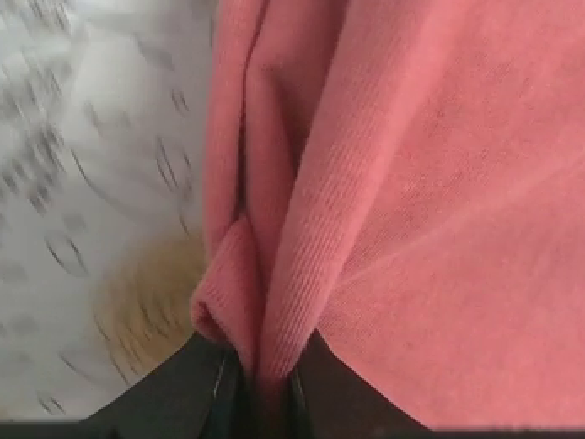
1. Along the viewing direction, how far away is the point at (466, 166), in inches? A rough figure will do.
about 6 inches
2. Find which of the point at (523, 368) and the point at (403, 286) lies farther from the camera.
the point at (523, 368)
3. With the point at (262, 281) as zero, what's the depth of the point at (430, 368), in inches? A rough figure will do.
about 2 inches
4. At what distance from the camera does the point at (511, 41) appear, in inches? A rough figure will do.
about 6 inches
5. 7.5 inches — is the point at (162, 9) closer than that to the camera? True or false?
true
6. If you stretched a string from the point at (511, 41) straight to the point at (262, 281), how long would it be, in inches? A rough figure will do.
about 3 inches
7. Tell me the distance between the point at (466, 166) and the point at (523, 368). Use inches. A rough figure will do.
about 3 inches
